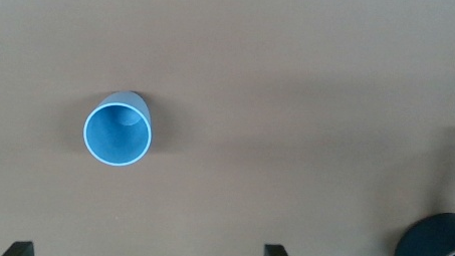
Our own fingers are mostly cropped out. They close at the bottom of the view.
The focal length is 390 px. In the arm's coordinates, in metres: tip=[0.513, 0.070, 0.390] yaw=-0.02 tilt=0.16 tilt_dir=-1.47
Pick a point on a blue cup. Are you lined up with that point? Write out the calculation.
Blue cup: at (119, 125)
Where the gripper would land: (161, 78)
Offset right in the image: about -0.061 m
Offset up in the image: about -0.063 m
Image right, in the arm's axes = (cos(yaw), sin(yaw)) = (cos(-0.02), sin(-0.02)) = (1.000, -0.020)
Image up, in the arm's axes = (-sin(yaw), cos(yaw)) = (0.020, 1.000)
Move = offset right * image right + offset up * image up = -0.061 * (1.000, -0.020) + (-0.063) * (0.020, 1.000) = (-0.062, -0.062) m
Goal = tip + move = (0.513, 0.070) + (-0.062, -0.062) = (0.451, 0.008) m
Length of the move = sqrt((-0.062)^2 + (-0.062)^2) = 0.088 m
Lined up (within 0.02 m)? 0.088 >= 0.02, so no
